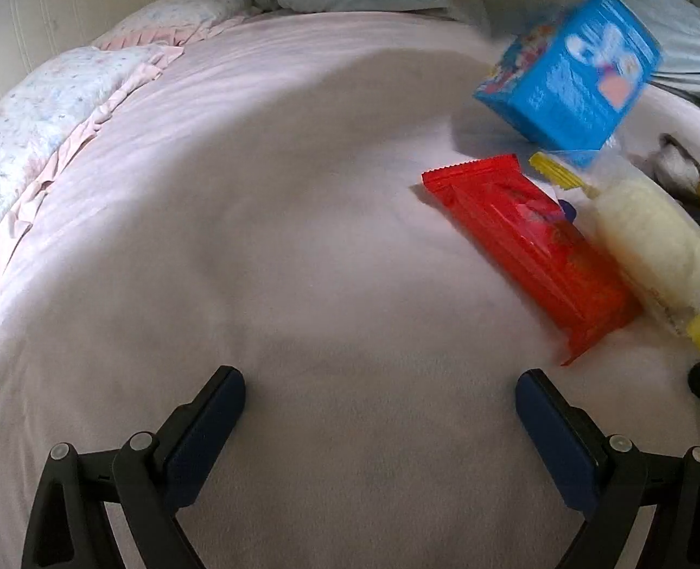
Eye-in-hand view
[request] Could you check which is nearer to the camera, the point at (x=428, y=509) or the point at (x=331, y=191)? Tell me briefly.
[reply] The point at (x=428, y=509) is closer to the camera.
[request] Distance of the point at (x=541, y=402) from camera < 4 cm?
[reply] Nope
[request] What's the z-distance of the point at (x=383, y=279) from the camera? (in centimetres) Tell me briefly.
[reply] Estimated at 12.1 cm.
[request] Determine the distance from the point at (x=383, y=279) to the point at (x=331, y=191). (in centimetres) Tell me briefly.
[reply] The distance is about 5.5 cm.
